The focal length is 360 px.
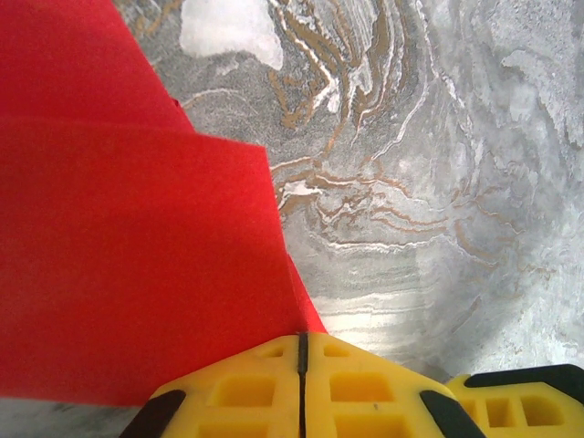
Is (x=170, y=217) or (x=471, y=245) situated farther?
(x=471, y=245)

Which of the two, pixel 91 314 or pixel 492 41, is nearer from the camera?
pixel 91 314

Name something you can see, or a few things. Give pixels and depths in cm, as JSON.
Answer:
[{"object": "red paper", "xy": [137, 274], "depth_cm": 6.1}, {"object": "grey marble table", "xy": [438, 164], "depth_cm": 11.8}]

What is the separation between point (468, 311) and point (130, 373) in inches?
5.58

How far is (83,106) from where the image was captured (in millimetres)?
51

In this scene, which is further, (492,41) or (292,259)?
(492,41)

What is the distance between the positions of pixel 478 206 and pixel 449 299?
39mm

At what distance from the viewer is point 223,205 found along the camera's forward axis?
7.0cm

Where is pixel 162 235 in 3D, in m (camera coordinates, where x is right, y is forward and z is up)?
(-0.023, 0.063, -0.003)

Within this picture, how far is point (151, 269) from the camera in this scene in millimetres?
63

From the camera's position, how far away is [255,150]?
2.89 inches

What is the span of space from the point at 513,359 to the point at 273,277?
0.201 metres

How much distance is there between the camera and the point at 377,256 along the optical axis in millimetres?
108

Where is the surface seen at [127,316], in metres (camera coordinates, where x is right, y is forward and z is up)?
(-0.029, 0.062, -0.017)

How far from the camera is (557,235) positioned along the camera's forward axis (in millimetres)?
214

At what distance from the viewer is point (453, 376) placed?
0.163 metres

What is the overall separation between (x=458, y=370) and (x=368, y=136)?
5.08 inches

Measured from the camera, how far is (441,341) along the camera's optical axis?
0.147 meters
